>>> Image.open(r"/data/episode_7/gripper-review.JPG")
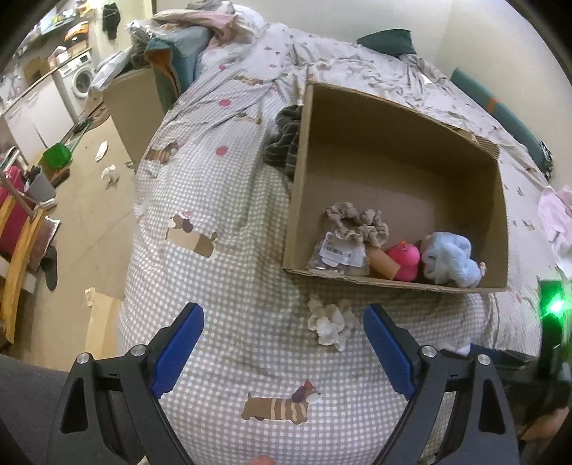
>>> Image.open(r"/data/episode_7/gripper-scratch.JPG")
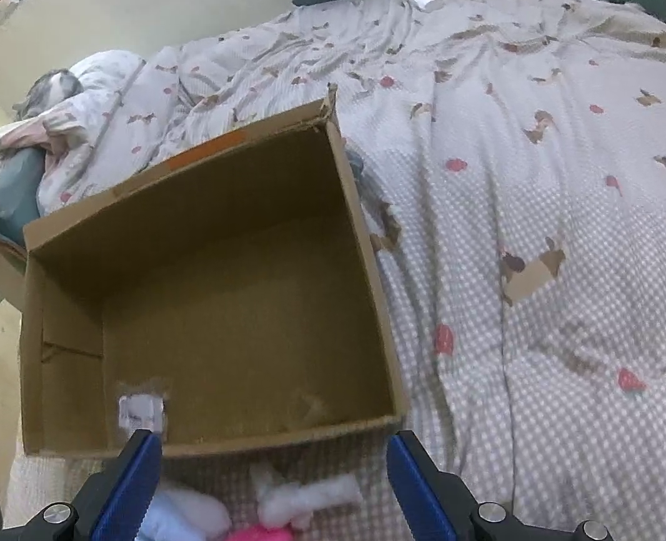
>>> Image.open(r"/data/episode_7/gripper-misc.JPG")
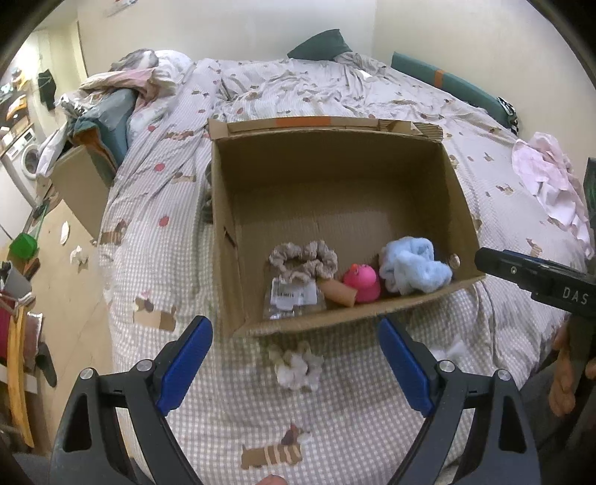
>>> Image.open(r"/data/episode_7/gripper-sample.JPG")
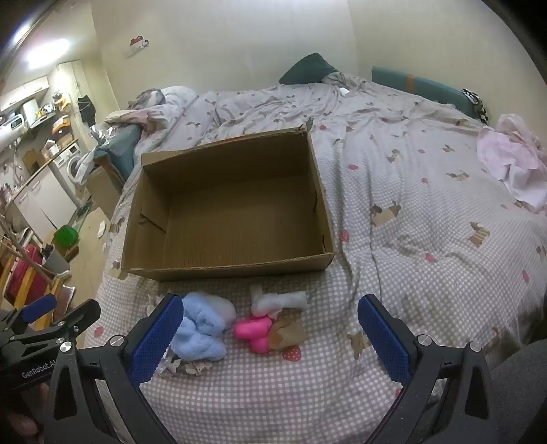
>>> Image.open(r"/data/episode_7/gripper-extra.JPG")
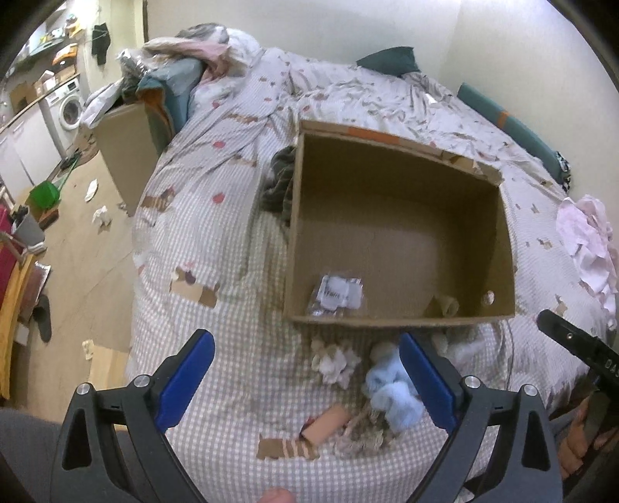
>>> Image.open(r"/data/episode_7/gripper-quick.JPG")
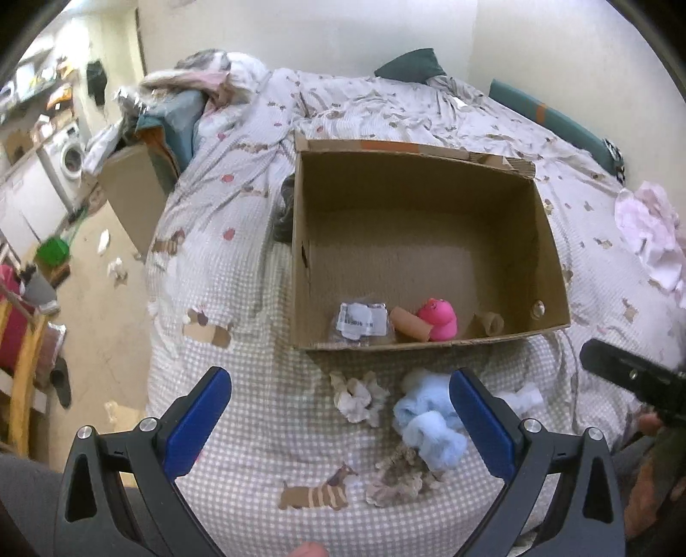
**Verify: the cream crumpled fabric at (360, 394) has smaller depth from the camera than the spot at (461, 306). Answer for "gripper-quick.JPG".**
yes

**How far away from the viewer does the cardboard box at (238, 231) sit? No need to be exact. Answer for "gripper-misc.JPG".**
288 millimetres

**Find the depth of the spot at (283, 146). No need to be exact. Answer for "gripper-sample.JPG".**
302 millimetres

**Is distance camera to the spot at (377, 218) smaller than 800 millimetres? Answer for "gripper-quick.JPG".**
yes

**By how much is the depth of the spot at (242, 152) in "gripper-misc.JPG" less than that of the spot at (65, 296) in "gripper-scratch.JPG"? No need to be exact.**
80 millimetres

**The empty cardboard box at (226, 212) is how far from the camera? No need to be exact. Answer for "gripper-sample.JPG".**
365 millimetres

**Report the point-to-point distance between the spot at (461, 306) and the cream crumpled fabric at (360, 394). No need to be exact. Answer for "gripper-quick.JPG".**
173 millimetres

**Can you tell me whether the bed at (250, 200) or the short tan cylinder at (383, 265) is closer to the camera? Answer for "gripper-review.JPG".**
the short tan cylinder

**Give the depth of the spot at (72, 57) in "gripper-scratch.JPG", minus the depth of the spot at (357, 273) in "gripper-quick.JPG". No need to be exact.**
938 millimetres

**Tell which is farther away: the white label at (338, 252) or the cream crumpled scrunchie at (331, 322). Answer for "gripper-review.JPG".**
the white label

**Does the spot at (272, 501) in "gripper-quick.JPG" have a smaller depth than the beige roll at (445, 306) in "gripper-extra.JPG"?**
yes

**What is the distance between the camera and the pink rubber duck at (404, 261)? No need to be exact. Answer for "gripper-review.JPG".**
230 millimetres

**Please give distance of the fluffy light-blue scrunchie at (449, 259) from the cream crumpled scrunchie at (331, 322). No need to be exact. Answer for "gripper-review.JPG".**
152 millimetres

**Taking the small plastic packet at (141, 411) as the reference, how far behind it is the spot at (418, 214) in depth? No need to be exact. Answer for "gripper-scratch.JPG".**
57 millimetres

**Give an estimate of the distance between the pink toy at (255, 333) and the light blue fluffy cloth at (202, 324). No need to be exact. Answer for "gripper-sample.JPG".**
62 millimetres

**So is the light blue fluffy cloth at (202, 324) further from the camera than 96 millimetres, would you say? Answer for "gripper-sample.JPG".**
yes

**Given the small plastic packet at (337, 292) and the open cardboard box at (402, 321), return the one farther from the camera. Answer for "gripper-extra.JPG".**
the small plastic packet

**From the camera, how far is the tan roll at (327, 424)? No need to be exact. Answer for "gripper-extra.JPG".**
204 millimetres

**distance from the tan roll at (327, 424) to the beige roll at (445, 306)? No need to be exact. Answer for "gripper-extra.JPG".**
212 millimetres

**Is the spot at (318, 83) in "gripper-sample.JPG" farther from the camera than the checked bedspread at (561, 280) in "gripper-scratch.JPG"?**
yes

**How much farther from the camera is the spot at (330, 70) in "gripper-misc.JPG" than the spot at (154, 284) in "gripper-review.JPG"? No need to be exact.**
808 millimetres

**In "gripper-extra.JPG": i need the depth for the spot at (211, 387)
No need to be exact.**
214 millimetres

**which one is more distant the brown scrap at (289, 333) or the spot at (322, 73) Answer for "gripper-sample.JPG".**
the spot at (322, 73)

